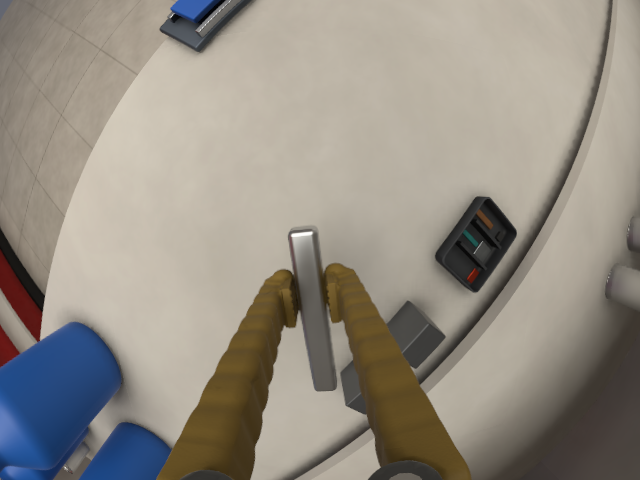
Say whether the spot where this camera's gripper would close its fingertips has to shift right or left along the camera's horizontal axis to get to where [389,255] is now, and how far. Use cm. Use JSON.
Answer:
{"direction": "right", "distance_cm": 10.4}

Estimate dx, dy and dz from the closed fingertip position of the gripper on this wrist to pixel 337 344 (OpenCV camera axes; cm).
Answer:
(3.4, 11.4, 15.9)

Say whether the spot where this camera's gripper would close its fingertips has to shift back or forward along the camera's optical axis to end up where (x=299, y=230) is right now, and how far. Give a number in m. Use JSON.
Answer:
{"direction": "back", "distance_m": 0.021}

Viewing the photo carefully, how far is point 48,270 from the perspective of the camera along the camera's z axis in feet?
3.69

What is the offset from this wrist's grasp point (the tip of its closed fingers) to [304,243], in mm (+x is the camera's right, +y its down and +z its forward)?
(-5, -41, -21)

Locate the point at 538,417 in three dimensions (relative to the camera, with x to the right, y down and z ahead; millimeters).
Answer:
(494, 401, 375)

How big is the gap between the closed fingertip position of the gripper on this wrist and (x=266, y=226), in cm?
15.4

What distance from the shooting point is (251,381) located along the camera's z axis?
0.318 feet

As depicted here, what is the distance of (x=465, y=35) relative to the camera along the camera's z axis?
31.2 centimetres

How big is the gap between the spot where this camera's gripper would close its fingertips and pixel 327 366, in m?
0.08

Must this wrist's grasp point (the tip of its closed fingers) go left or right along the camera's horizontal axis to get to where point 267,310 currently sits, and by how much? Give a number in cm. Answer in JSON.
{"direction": "left", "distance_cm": 2.5}

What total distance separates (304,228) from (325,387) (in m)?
0.16

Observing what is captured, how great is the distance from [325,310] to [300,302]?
0.02 meters

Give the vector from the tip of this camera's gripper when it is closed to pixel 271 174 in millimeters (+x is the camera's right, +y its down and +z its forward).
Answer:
(-56, -129, 114)

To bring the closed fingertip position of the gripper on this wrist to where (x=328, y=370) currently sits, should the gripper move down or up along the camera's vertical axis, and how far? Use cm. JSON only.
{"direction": "down", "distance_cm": 8.1}

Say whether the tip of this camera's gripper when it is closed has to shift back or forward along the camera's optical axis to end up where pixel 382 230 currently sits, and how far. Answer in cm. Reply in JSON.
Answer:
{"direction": "forward", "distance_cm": 13.2}

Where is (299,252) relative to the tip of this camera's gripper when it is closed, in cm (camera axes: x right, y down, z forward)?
(-0.9, -3.4, -1.9)

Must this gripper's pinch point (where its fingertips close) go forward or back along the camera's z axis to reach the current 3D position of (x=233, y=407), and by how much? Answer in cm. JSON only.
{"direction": "back", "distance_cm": 15.2}

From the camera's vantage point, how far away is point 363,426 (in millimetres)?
424

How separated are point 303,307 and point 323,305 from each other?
1.7 cm
